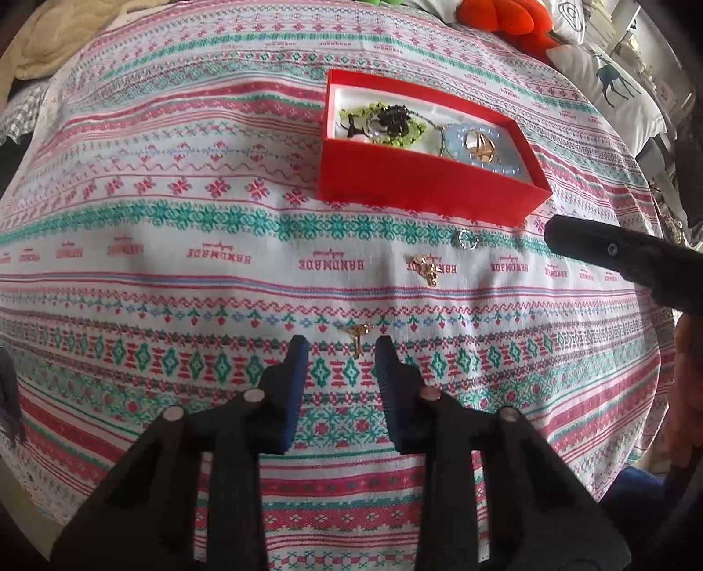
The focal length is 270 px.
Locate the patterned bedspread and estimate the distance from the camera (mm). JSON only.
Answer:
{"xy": [175, 245], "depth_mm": 143}

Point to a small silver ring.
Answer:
[466,239]

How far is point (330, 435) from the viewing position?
123 mm

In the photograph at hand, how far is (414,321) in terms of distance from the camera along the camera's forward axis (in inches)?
6.26

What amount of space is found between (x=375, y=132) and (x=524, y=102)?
14.26 inches

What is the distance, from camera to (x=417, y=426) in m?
0.071

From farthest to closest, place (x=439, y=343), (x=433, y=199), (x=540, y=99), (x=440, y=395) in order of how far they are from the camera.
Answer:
(x=540, y=99)
(x=433, y=199)
(x=439, y=343)
(x=440, y=395)

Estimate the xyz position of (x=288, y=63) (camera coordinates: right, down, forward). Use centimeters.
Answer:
(-5.4, -22.4, 21.5)

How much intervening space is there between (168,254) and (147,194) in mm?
50

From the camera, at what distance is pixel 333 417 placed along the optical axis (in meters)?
0.128

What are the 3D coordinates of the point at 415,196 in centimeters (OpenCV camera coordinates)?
(5.2, -5.5, 17.6)

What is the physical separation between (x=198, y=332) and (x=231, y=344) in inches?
0.84

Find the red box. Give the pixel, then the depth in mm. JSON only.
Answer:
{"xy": [421, 185], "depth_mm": 164}

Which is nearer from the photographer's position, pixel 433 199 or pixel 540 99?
pixel 433 199

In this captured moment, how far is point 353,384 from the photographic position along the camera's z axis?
0.457 ft

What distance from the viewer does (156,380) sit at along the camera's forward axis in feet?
0.388

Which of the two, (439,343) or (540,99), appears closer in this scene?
(439,343)

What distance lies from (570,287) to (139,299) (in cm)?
35.4

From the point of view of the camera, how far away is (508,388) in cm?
14.6

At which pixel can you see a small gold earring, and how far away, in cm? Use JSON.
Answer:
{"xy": [358, 337], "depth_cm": 15.3}

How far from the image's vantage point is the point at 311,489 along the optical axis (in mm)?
110
